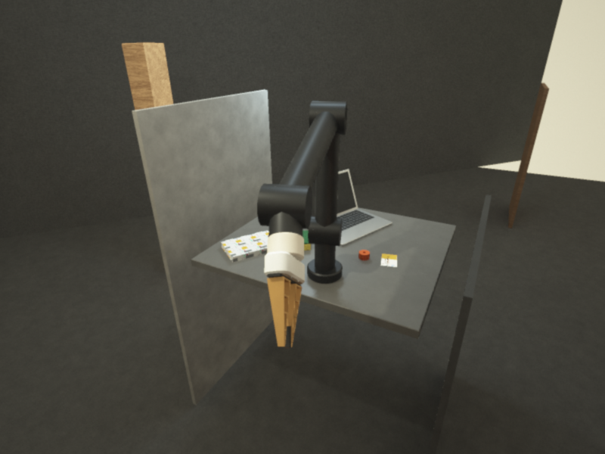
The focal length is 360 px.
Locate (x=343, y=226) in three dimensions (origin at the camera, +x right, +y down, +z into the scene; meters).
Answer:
(0.173, -0.002, 1.511)

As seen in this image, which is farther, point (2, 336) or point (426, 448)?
point (2, 336)

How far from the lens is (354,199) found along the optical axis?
1676mm

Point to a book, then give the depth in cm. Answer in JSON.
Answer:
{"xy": [246, 246], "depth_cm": 134.8}

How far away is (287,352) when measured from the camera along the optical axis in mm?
2016

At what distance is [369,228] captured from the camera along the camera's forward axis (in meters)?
1.49

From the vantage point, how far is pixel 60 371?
1914 millimetres

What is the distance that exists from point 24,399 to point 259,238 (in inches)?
58.02

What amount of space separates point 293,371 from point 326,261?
1.00 m

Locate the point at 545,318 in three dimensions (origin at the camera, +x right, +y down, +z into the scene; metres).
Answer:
(1.511, 0.571, 2.240)

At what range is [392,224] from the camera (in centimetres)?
154.9

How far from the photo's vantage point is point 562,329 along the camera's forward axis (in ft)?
7.07

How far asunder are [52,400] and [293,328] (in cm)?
173.4

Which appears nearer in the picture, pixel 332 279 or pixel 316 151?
pixel 316 151

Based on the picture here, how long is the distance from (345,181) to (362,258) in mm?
483

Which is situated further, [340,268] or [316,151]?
[340,268]

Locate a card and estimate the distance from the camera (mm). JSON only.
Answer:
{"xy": [389, 260], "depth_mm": 1285}

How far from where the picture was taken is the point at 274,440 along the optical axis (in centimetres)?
155.7

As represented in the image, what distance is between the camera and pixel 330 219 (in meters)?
1.09
